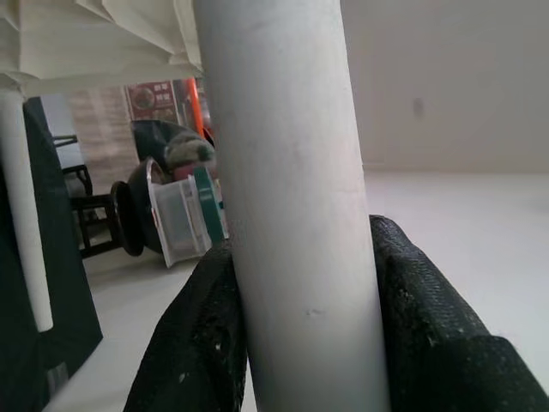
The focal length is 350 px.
What distance is the spot at pixel (395, 240) from the camera at?

7 centimeters

How far is the spot at pixel (327, 360) from where the picture was taken?

6 centimeters

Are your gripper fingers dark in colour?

Yes, the gripper fingers are black.

I want to know how far the spot at pixel (321, 262) is from the camera.

6 centimeters

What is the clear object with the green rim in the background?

It looks like a clear plastic container with a green lid or rim.

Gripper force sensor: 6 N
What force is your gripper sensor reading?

My gripper force sensor reads 6 N.

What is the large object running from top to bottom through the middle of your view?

A pale, smooth tube

How far back from the lens is the white tube at (286, 196)?

6 centimeters

